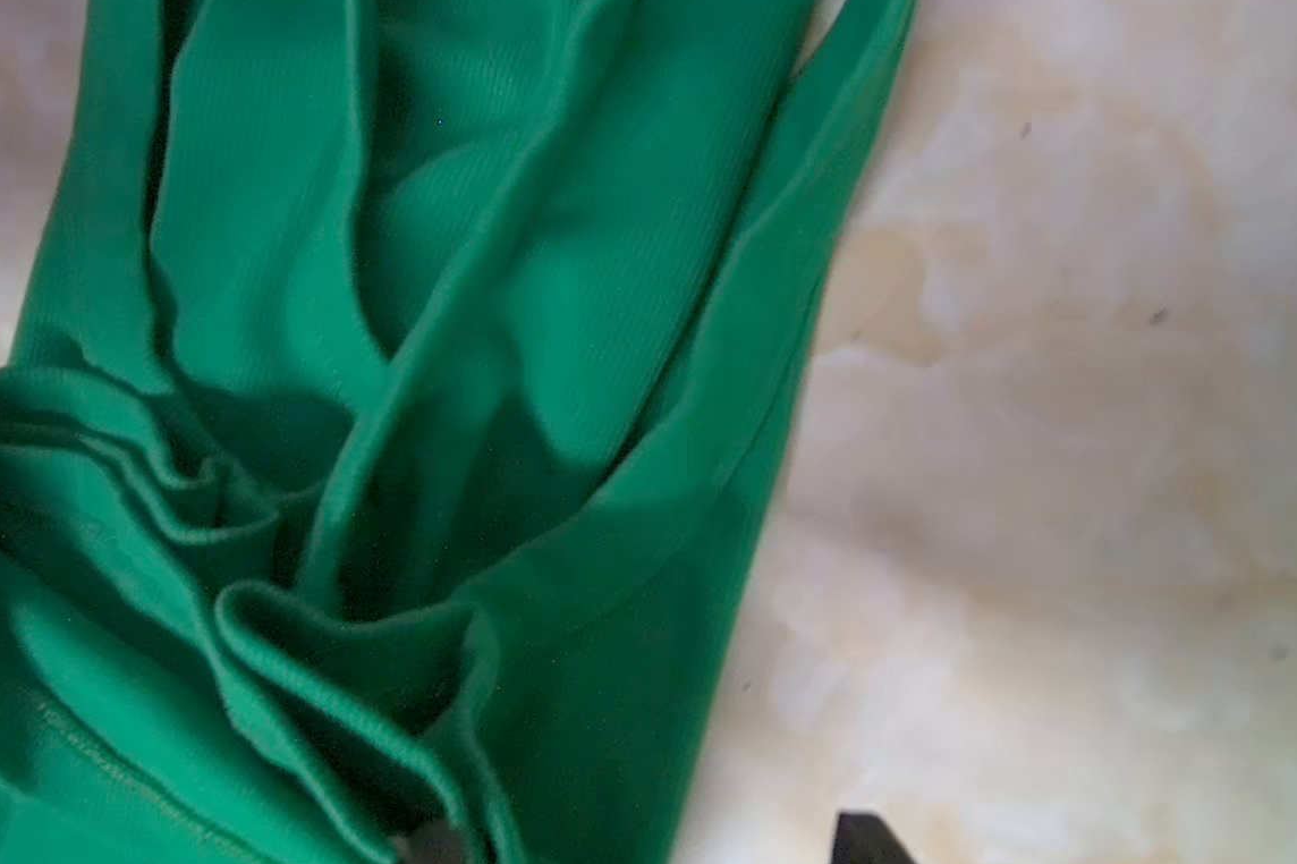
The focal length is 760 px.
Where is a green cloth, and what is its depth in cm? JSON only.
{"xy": [341, 516], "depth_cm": 14.8}
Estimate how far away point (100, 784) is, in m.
0.151
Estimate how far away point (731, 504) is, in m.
0.163
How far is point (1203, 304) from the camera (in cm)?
15.2
